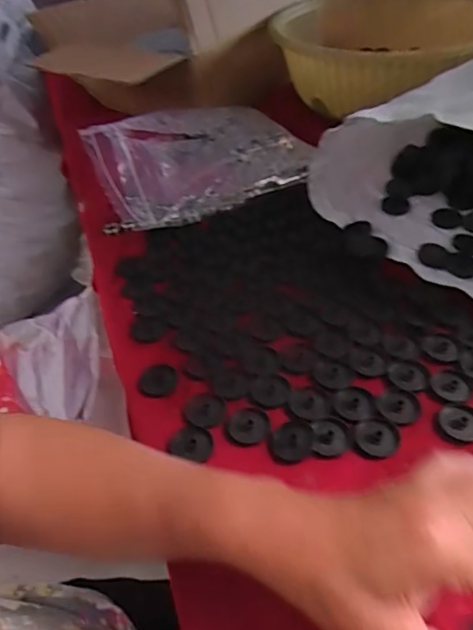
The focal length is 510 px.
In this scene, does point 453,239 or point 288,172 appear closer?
point 453,239

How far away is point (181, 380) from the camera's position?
442mm

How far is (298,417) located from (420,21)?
0.943 metres

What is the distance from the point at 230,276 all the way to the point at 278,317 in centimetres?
8.5

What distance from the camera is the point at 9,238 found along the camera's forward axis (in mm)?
1330

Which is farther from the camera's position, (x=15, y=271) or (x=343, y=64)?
(x=15, y=271)

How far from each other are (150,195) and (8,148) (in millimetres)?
721

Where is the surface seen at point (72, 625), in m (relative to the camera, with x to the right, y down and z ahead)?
(-0.131, 0.249, 0.405)

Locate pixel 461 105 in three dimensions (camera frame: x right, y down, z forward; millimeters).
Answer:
(190, -178, 428)

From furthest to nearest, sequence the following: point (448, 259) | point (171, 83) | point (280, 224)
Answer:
point (171, 83), point (280, 224), point (448, 259)

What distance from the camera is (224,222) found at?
0.606m

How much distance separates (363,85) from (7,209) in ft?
3.184

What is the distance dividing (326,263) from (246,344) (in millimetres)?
136

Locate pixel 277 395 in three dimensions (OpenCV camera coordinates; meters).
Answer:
(0.034, 0.067, 0.419)

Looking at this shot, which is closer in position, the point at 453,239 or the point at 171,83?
the point at 453,239

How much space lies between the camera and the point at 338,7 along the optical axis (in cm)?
85.3

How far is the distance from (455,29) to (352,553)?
1.163 m

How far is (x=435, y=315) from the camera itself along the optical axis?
1.523 ft

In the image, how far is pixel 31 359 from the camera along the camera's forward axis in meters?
0.818

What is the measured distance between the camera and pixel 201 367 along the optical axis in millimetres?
451

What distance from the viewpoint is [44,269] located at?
1379 mm

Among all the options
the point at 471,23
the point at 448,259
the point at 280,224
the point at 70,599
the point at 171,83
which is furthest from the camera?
the point at 471,23

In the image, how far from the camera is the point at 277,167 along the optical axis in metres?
0.655
